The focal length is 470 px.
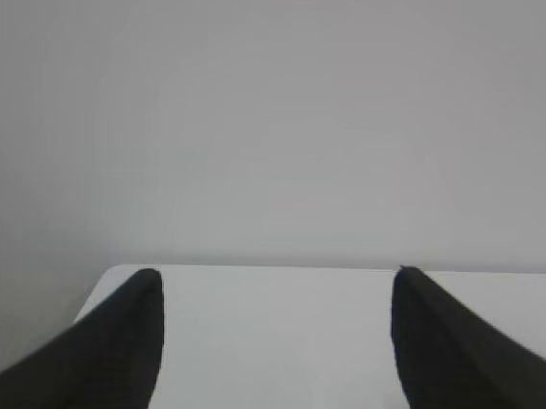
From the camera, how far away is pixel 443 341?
0.091 m

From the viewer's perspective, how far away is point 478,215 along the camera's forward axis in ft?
2.164

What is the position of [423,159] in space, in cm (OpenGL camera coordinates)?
(19.4, 5.8, -61.3)

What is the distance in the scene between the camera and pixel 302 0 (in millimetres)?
501

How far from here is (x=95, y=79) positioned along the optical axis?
22.09 inches

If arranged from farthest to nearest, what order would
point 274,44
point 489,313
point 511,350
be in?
point 489,313, point 274,44, point 511,350

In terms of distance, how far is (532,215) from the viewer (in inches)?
25.79

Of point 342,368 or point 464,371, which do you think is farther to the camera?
point 342,368

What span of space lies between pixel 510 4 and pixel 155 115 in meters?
0.418

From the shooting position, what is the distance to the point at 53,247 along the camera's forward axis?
0.713 metres

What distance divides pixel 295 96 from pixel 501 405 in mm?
520

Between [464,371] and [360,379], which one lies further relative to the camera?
[360,379]

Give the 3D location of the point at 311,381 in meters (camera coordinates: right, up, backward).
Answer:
(0.042, -0.196, -0.543)

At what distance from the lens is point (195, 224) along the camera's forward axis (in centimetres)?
68.4

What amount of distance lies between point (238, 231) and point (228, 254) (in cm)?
4.7

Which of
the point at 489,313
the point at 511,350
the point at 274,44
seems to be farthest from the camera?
the point at 489,313

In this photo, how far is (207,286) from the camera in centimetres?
68.7

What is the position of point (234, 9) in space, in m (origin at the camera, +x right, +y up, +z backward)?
(-0.042, 0.213, -0.508)

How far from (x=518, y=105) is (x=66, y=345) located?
0.596 meters

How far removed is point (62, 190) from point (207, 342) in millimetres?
288

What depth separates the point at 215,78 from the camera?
0.556 meters

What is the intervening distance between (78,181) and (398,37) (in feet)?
1.475
